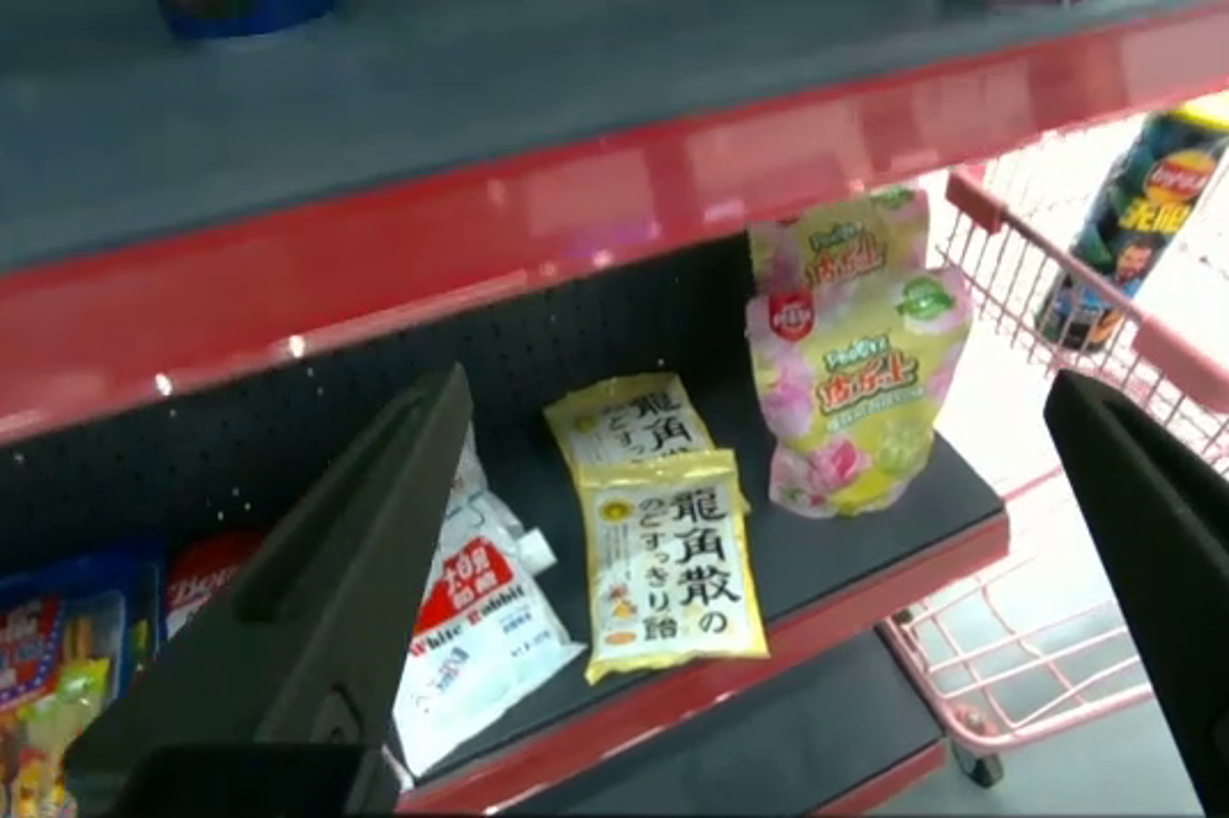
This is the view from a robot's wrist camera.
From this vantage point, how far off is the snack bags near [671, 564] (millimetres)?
583 mm
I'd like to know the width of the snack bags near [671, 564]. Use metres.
0.122 m
